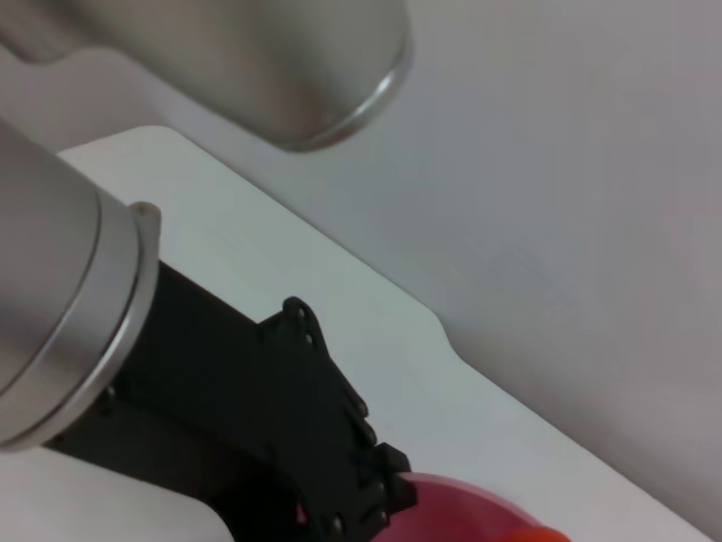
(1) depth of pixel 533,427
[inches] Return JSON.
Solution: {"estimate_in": 18.3}
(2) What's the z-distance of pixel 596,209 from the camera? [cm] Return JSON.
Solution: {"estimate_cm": 39.7}
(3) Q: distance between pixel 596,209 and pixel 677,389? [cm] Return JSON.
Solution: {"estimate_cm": 11.8}
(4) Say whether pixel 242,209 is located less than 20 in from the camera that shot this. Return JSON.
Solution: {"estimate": false}
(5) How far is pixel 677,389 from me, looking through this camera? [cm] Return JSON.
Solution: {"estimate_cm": 41.0}
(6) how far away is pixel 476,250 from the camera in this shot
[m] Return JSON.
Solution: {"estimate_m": 0.476}
